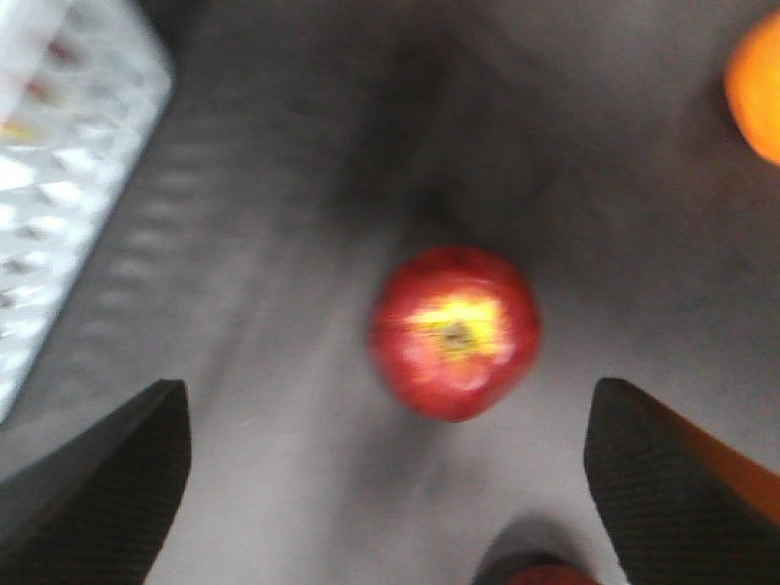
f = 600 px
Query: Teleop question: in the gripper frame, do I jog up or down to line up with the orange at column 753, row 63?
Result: It's up in the gripper's frame.
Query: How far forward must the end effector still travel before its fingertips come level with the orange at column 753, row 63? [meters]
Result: I'd say 0.206 m.
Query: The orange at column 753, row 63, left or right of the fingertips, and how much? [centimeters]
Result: Just about 17.4 cm right.
